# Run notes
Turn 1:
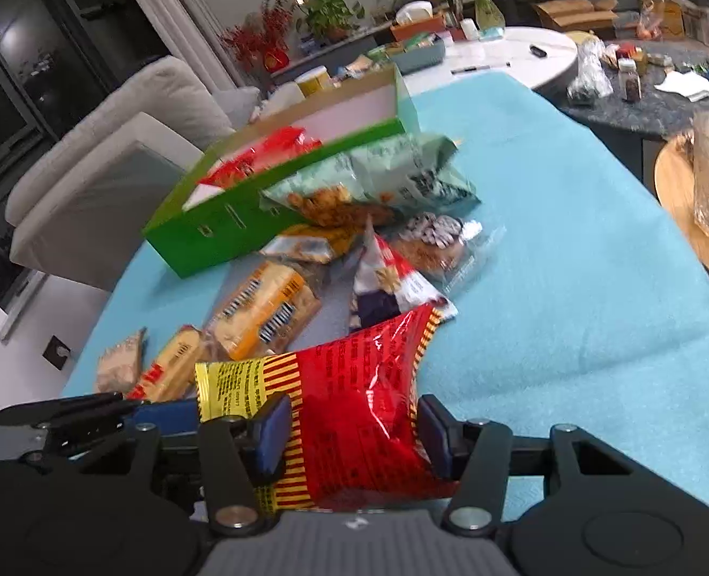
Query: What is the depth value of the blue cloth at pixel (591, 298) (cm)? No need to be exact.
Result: 18 cm
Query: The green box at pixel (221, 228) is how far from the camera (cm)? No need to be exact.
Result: 36 cm
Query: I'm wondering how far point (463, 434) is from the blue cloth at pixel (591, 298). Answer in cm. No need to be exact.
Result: 14 cm
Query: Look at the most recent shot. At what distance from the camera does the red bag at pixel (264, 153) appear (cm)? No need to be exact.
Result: 40 cm
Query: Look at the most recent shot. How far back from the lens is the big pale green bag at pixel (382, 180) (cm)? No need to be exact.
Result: 23 cm
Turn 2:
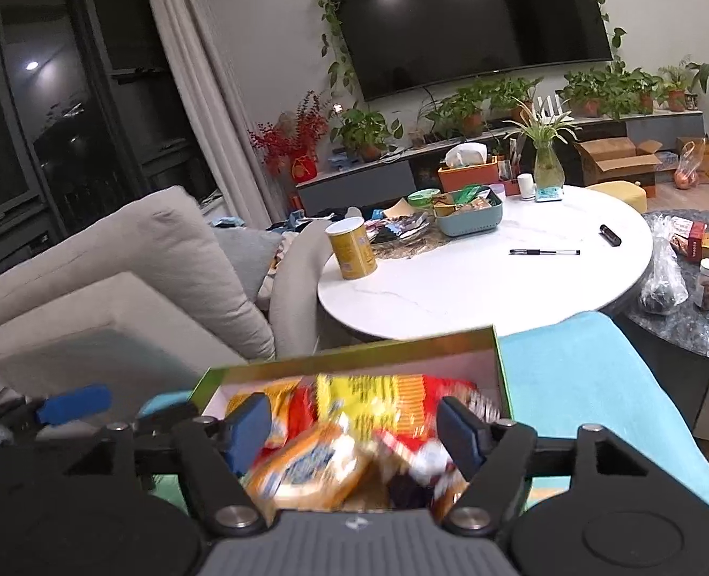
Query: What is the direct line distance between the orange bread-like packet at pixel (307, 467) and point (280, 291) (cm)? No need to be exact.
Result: 60 cm
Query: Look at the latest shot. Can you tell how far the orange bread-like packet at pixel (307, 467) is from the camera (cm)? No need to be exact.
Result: 21 cm
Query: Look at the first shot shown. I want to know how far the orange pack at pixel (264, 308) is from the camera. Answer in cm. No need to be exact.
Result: 24 cm
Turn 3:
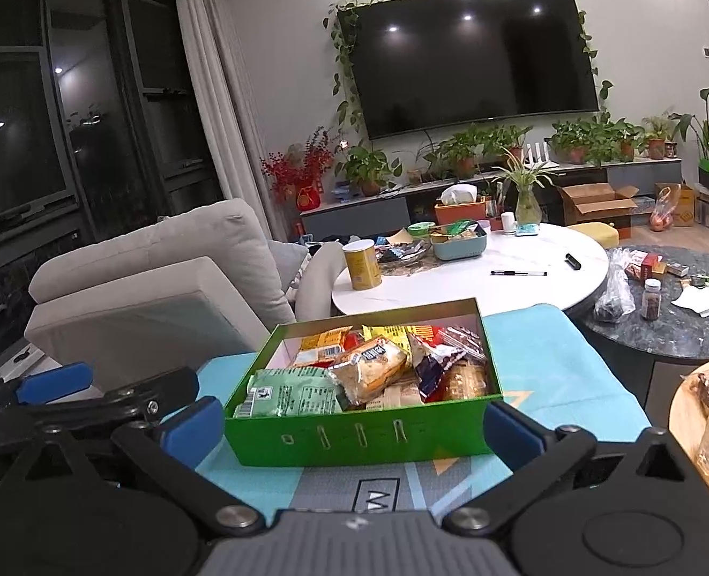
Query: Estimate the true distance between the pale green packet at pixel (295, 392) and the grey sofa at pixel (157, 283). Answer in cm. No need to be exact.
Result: 37 cm
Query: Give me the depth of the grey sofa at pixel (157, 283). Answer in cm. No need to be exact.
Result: 60 cm
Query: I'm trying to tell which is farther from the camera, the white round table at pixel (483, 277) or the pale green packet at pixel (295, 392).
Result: the white round table
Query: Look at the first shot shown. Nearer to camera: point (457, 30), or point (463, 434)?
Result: point (463, 434)
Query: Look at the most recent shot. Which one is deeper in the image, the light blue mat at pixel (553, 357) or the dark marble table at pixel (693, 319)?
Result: the dark marble table
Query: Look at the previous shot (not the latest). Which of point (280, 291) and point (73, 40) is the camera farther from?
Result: point (73, 40)
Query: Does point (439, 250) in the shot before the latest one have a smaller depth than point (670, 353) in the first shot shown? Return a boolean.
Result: false
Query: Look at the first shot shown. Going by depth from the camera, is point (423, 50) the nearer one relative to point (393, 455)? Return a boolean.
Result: false
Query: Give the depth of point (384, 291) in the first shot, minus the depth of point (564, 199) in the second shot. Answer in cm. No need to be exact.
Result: -72 cm
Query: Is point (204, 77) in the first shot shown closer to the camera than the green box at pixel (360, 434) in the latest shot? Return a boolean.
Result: false
